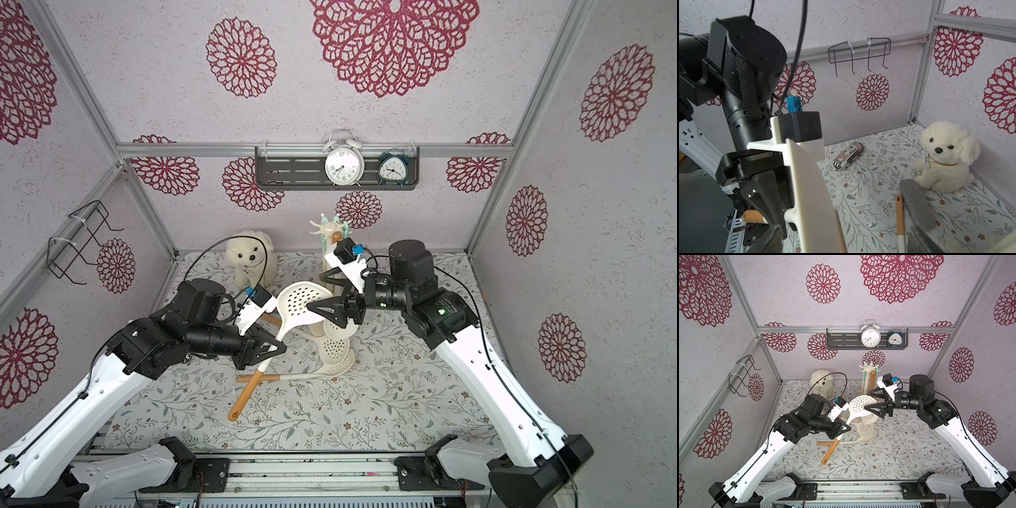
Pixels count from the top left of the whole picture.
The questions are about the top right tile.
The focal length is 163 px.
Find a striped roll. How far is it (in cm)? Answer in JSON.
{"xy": [848, 154], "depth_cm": 67.0}
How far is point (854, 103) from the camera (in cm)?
78.0
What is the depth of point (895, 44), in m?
0.647
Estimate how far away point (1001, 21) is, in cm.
43.3
